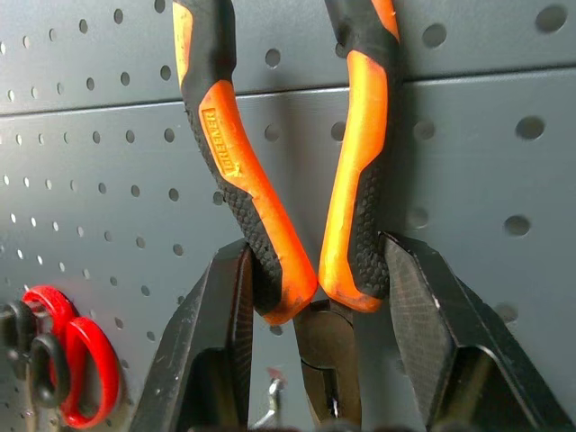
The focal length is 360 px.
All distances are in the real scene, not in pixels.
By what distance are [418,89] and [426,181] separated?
0.079ft

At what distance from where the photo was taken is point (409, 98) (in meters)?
0.09

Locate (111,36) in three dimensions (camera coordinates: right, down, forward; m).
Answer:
(-0.071, -0.074, 0.144)

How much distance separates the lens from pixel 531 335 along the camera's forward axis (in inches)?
3.69

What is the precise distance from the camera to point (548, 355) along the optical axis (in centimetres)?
9.3

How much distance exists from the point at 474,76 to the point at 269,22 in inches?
2.43

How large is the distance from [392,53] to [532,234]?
0.187 feet

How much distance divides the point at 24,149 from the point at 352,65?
195mm

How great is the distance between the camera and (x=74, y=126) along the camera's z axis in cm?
16.8

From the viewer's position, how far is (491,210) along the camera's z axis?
9.1 cm

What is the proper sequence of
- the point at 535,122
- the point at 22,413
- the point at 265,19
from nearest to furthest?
1. the point at 535,122
2. the point at 265,19
3. the point at 22,413

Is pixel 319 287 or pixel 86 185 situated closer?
pixel 319 287

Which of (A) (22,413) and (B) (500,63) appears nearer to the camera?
(B) (500,63)

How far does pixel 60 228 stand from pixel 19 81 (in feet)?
0.26

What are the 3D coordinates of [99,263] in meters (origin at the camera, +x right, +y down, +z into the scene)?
(-0.095, 0.024, 0.180)

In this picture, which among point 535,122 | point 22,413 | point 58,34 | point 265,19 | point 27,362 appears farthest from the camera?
point 22,413

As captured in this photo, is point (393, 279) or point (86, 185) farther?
point (86, 185)

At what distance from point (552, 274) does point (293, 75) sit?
8.9 cm

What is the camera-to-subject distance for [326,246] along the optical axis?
88mm

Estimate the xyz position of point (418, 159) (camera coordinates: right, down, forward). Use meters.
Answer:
(0.036, -0.015, 0.096)

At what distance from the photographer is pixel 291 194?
0.12 m

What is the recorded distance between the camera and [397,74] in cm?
8.5

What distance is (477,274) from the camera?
0.10 metres
